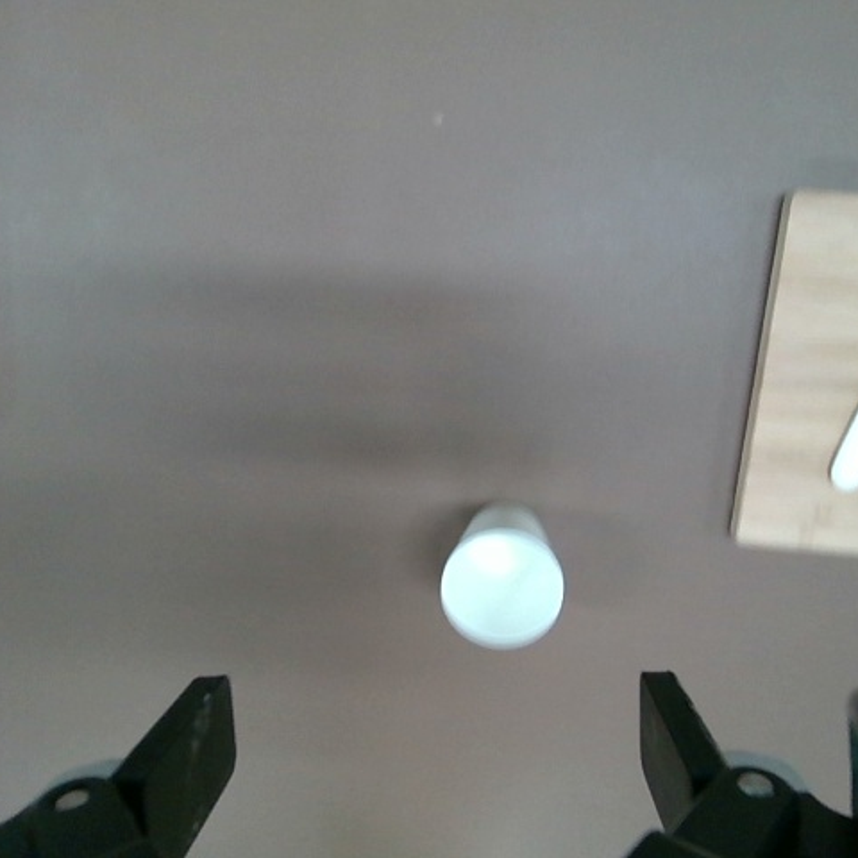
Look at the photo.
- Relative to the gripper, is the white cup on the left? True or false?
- False.
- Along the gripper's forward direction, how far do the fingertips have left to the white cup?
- 26.6 centimeters.
